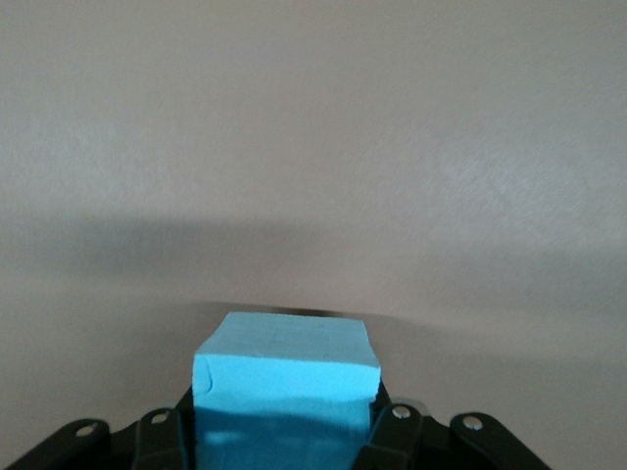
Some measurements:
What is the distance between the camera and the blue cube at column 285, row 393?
Around 0.12 m.
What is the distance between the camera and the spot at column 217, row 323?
Around 0.21 m.
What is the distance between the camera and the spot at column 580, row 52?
Around 0.19 m.
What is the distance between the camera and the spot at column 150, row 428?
Around 0.11 m.
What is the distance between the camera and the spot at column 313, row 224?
Around 0.20 m.
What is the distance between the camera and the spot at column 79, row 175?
Around 0.21 m.
